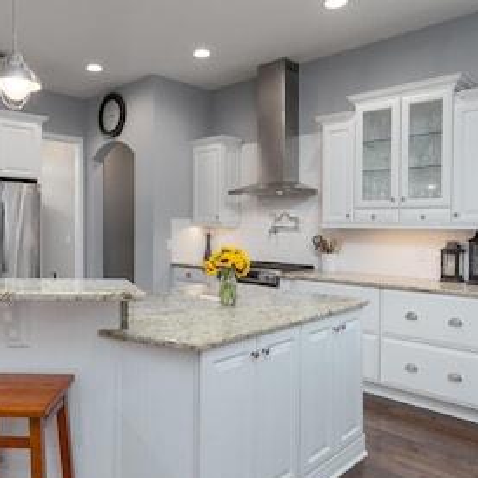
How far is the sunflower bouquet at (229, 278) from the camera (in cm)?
256.1
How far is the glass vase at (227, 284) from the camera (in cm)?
255.9
